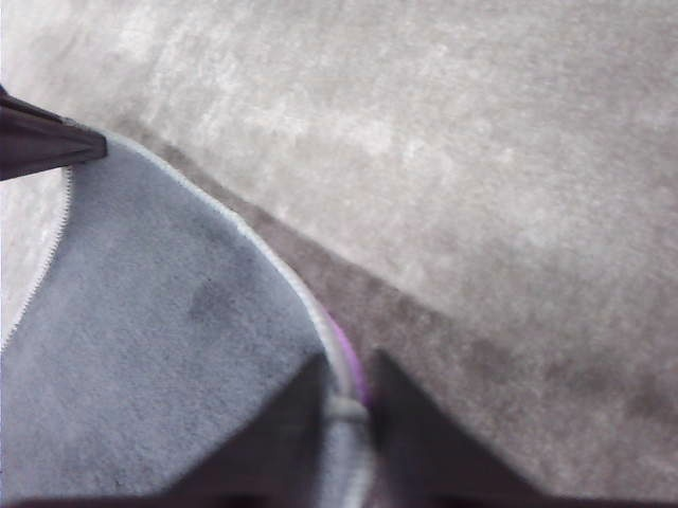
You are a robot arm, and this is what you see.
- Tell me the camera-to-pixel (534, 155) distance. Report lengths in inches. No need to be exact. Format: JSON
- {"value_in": 6}
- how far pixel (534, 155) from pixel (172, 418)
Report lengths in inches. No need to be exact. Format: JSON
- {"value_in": 7}
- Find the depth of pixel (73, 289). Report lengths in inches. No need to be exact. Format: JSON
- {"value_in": 10}
